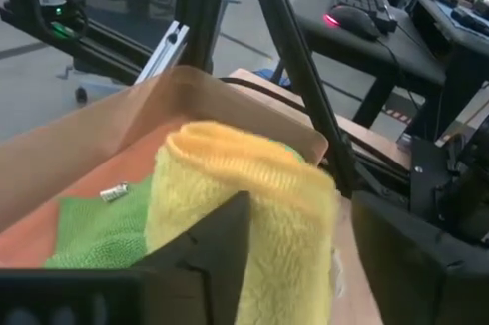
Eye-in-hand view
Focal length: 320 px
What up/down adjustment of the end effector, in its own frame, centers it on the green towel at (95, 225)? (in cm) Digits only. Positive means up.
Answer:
-8.6
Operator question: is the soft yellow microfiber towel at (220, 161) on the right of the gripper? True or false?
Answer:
False.
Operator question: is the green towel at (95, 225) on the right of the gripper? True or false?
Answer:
False.
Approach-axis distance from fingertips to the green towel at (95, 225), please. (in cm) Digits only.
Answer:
11.2
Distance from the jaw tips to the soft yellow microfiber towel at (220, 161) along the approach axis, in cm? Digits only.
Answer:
1.1
